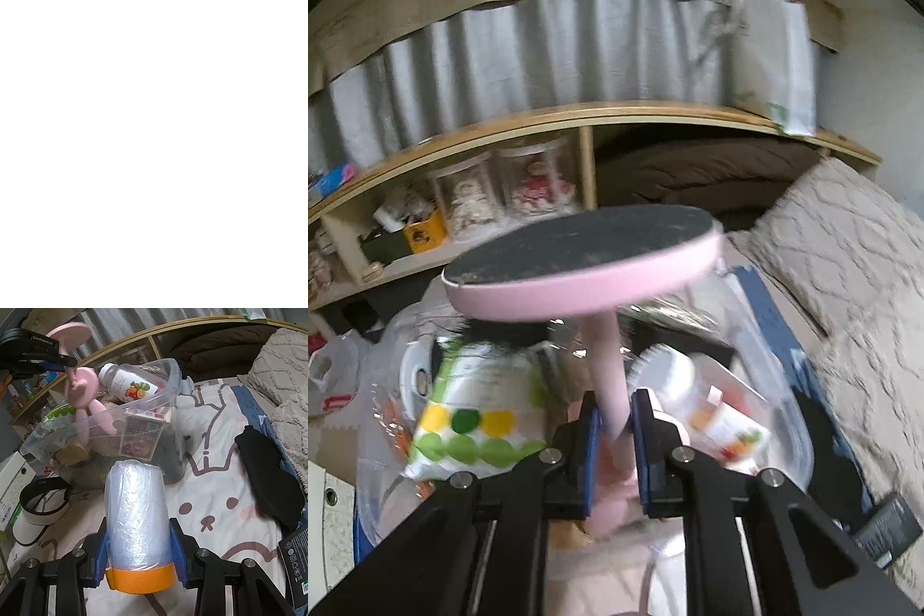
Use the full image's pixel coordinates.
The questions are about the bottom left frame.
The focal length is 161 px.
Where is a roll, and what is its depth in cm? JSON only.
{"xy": [136, 513], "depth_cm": 9.1}
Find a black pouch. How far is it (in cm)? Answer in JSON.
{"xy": [267, 475], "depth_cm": 20.8}
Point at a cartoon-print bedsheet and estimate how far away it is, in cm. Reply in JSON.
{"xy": [212, 499], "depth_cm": 25.9}
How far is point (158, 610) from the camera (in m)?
0.17
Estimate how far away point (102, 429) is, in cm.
24.3
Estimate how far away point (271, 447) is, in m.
0.24
